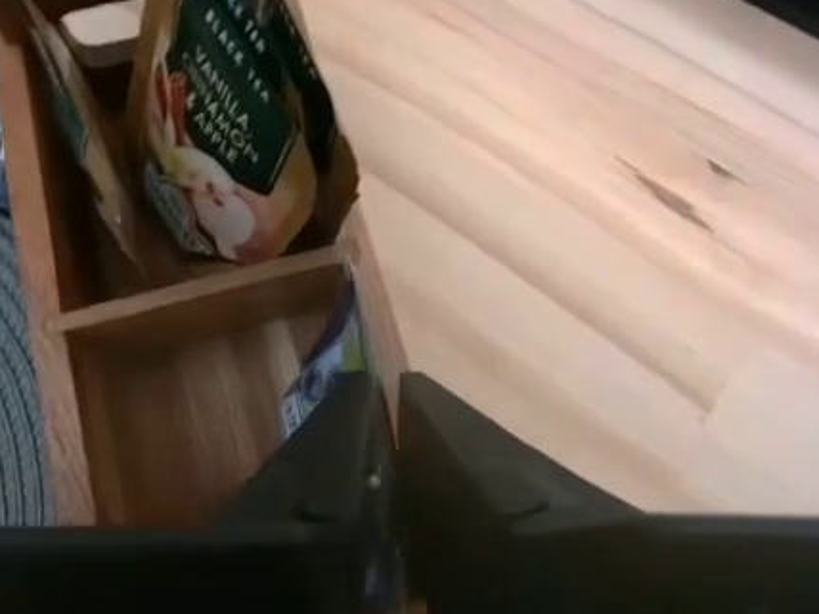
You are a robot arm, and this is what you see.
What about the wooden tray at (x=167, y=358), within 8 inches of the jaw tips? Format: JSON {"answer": true}
